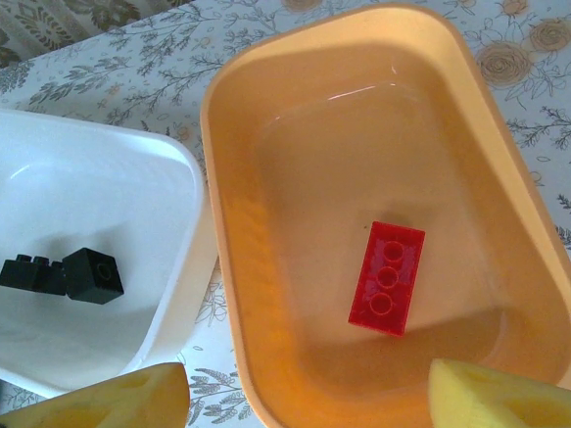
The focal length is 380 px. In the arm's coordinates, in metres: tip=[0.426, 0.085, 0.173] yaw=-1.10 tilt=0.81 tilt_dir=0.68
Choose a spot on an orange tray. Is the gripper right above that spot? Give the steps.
Orange tray: pixel (281, 148)
Going straight down, the gripper lands at: (360, 377)
Error right in the image ≈ -0.048 m
Error up in the image ≈ 0.164 m
Image right, in the arm's axes = (cos(yaw), sin(yaw)) = (cos(-1.10), sin(-1.10)) = (0.454, -0.891)
Image up, in the arm's axes = (-sin(yaw), cos(yaw)) = (0.891, 0.454)
Move = error right × image right + error up × image up = -0.048 × (0.454, -0.891) + 0.164 × (0.891, 0.454) = (0.124, 0.117) m
Target = tip + move = (0.426, 0.085) + (0.124, 0.117) = (0.550, 0.202) m
Length of the move = √(0.124² + 0.117²) = 0.170 m
Lined up (within 0.02 m)? 0.170 ≥ 0.02, so no
